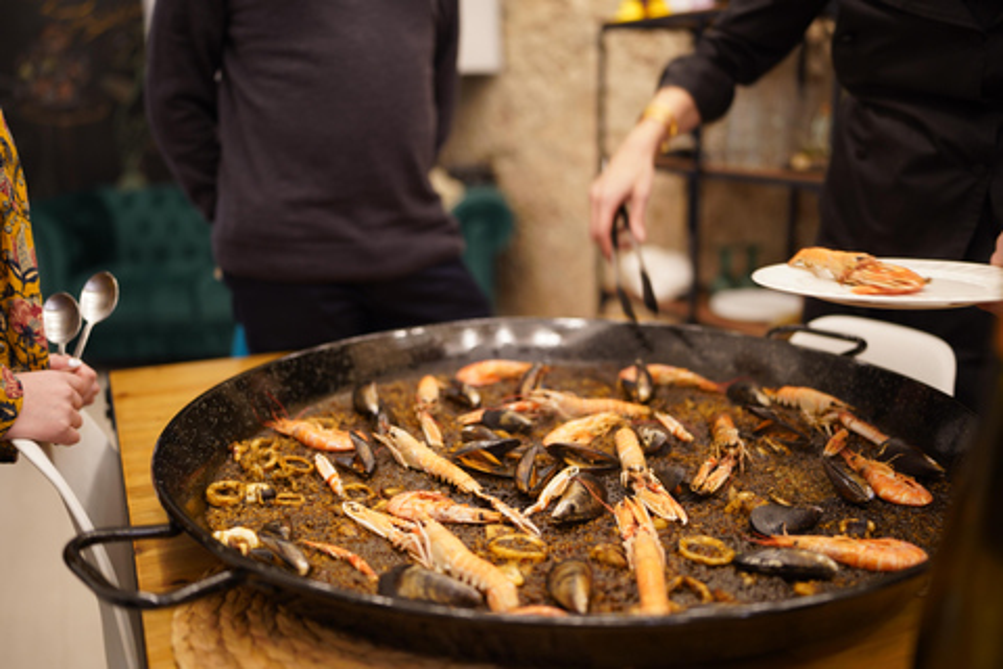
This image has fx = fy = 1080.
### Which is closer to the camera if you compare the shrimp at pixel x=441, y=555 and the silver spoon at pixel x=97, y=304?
shrimp

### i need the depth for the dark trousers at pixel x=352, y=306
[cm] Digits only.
161.9

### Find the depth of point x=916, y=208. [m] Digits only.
1.227

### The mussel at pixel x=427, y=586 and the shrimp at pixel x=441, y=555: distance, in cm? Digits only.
6.4

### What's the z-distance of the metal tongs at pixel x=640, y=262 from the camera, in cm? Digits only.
123.9

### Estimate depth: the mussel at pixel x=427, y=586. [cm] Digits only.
82.9

